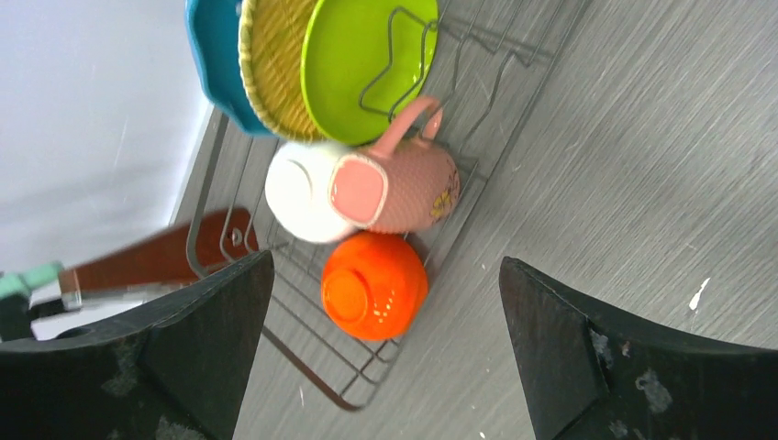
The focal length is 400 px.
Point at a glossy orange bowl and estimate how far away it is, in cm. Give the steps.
Pixel: (373, 277)
Edges: (328, 259), (417, 310)
Apparent span = sqrt((417 - 328)^2 + (310 - 259)^2) = 103 px
Actual span ≈ 9.6 cm
Distance from the camera = focal length * actual span / apparent span = 400 * 9.6 / 103 = 37.3 cm
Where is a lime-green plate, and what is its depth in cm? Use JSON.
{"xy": [347, 37], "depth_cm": 28.6}
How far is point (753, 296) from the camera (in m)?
0.280
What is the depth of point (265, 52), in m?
0.277
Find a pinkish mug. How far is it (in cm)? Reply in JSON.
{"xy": [395, 179], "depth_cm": 28.0}
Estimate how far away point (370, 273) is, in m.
0.352
